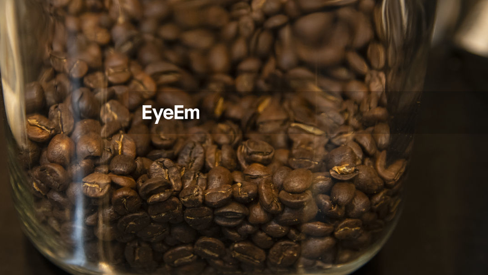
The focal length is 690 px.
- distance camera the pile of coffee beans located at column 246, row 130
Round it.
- 9 in
